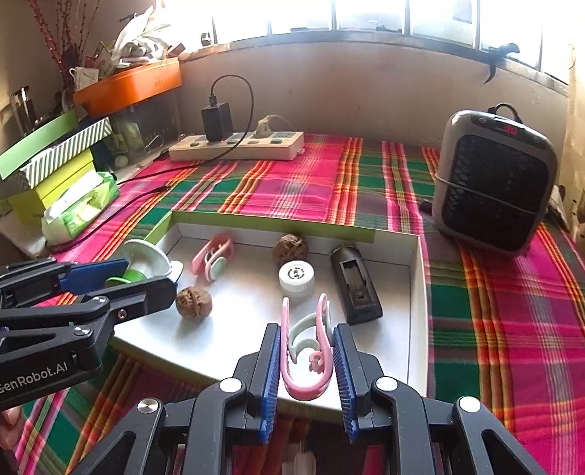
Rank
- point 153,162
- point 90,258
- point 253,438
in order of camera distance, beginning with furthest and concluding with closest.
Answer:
point 153,162
point 90,258
point 253,438

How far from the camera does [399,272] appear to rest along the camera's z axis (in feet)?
0.72

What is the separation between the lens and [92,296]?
0.10 m

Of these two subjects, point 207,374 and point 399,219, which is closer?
point 207,374

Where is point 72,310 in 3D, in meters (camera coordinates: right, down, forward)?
(-0.092, 0.027, 0.084)

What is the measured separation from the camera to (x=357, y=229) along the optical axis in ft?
0.72

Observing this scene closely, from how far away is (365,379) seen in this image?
0.07m

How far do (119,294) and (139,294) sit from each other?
0.01 m

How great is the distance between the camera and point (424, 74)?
0.40m

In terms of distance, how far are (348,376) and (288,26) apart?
2.020 ft

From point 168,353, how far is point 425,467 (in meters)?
0.19

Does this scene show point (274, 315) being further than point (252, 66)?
No

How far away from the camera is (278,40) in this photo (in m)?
0.46

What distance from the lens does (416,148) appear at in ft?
1.51

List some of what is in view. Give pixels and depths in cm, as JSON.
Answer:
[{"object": "white cap", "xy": [296, 277], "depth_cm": 20.4}, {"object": "power strip", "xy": [243, 148], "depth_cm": 43.6}, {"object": "tissue pack", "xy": [78, 207], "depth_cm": 31.7}, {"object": "grey heater", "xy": [494, 187], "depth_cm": 19.3}, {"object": "pink clip", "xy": [308, 392], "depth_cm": 9.2}, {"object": "black block", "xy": [356, 290], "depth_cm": 18.8}]

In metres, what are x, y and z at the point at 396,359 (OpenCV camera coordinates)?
(0.069, 0.080, 0.161)

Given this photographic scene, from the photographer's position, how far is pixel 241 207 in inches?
12.74

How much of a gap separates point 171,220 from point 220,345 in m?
0.15
